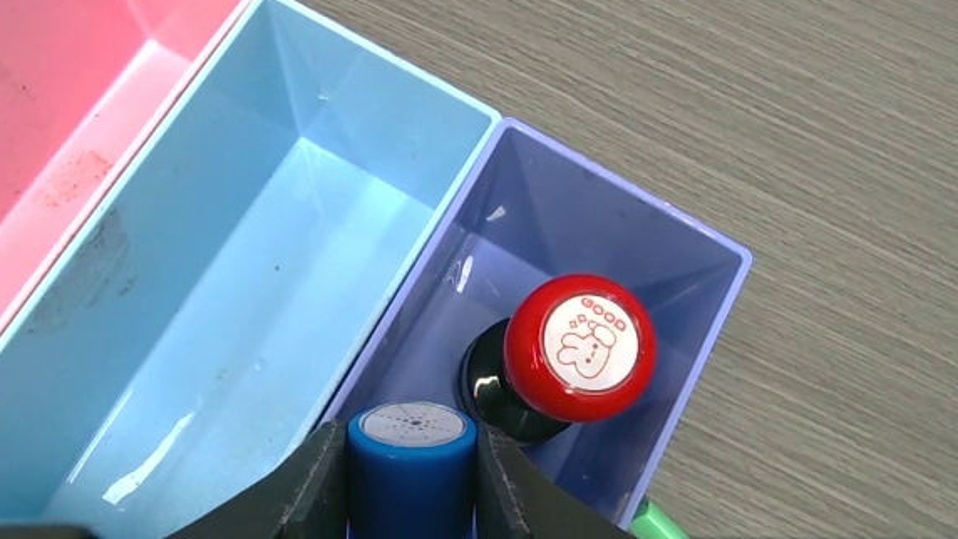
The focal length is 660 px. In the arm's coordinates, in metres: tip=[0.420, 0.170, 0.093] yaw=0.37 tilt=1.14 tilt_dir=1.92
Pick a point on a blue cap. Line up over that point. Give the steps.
Blue cap: pixel (409, 449)
Spot straight below the gripper: (412, 443)
Error right in the picture ≈ -0.001 m
Error up in the picture ≈ -0.005 m
Picture right, in the arm's axes = (cos(yaw), sin(yaw)) = (cos(0.37), sin(0.37)) = (0.932, 0.362)
Picture up, in the arm's axes = (-sin(yaw), cos(yaw)) = (-0.362, 0.932)
Move = error right × picture right + error up × picture up = -0.001 × (0.932, 0.362) + (-0.005) × (-0.362, 0.932) = (0.001, -0.005) m
Target = tip + move = (0.420, 0.170) + (0.001, -0.005) = (0.421, 0.165) m
Distance to move = √(0.001² + (-0.005)²) = 0.005 m
Lined up before moving (within 0.02 m)? 0.005 < 0.02, so yes
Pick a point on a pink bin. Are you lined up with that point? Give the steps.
Pink bin: pixel (32, 76)
Spot straight below the gripper: (412, 443)
Error right in the picture ≈ -0.123 m
Error up in the picture ≈ 0.121 m
Picture right, in the arm's axes = (cos(yaw), sin(yaw)) = (cos(0.37), sin(0.37)) = (0.932, 0.362)
Picture up, in the arm's axes = (-sin(yaw), cos(yaw)) = (-0.362, 0.932)
Move = error right × picture right + error up × picture up = -0.123 × (0.932, 0.362) + 0.121 × (-0.362, 0.932) = (-0.158, 0.068) m
Target = tip + move = (0.420, 0.170) + (-0.158, 0.068) = (0.262, 0.238) m
Distance to move = √((-0.158)² + 0.068²) = 0.172 m
Lined up (within 0.02 m)? 0.172 ≥ 0.02, so no
